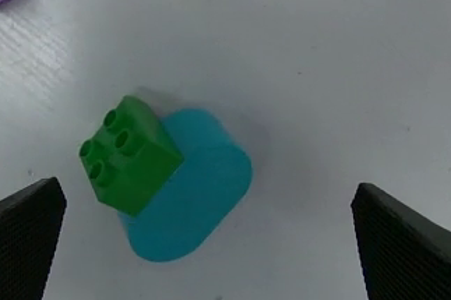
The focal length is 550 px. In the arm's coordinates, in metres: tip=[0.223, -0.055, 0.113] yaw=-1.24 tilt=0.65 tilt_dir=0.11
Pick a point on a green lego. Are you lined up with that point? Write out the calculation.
Green lego: pixel (131, 156)
Where the gripper would land if it went straight down: (179, 107)
Error right in the image ≈ -0.021 m
Error up in the image ≈ -0.010 m
Image right, in the arm's axes = (cos(yaw), sin(yaw)) = (cos(-1.24), sin(-1.24)) = (0.325, -0.946)
Image up, in the arm's axes = (-sin(yaw), cos(yaw)) = (0.946, 0.325)
Move = error right * image right + error up * image up = -0.021 * (0.325, -0.946) + (-0.010) * (0.946, 0.325) = (-0.016, 0.017) m
Goal = tip + move = (0.223, -0.055) + (-0.016, 0.017) = (0.207, -0.038) m
Length of the move = sqrt((-0.016)^2 + 0.017^2) = 0.023 m
Lined up (within 0.02 m)? 0.023 >= 0.02, so no
